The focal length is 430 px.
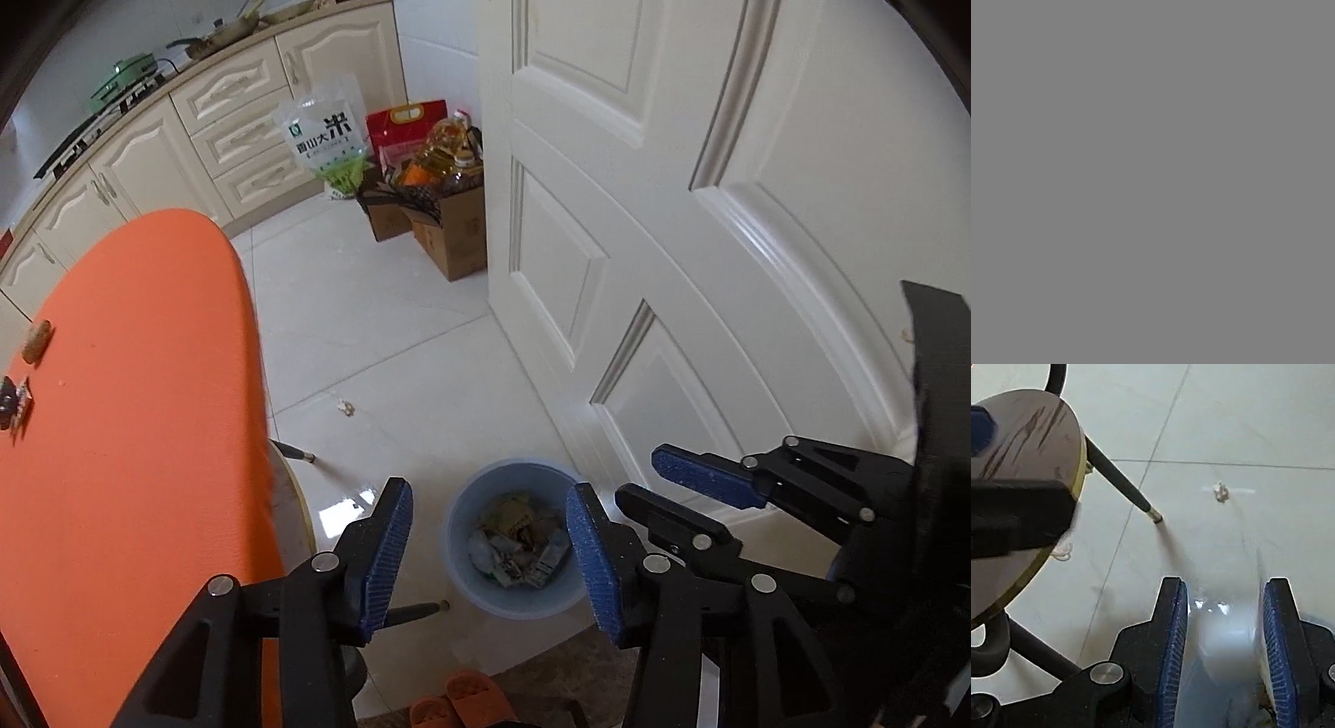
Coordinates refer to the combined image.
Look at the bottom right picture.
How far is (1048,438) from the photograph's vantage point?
1.626ft

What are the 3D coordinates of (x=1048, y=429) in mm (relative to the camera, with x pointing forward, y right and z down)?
(507, -132, -140)

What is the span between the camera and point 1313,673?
78mm

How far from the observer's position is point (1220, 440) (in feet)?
3.484

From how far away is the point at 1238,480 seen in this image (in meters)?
0.984

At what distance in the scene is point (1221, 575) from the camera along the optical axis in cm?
88.7

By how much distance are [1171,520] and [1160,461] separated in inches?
7.31

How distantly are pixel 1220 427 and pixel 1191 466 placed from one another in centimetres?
14.6

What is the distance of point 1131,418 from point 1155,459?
192 millimetres

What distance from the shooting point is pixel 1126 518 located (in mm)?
1036

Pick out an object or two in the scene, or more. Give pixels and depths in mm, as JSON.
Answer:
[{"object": "round dark stool", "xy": [1029, 433], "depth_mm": 509}, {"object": "small scrap", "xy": [1220, 493], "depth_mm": 981}]

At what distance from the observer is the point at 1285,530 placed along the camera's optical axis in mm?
884

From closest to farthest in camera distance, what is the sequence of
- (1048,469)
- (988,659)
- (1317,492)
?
1. (988,659)
2. (1048,469)
3. (1317,492)

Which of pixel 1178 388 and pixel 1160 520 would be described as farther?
pixel 1178 388

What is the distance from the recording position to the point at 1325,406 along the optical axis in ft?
3.303

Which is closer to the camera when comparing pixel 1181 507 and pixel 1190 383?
pixel 1181 507

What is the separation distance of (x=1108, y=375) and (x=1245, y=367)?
468 mm

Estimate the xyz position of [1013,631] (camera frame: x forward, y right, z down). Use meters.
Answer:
(0.453, -0.155, 0.096)
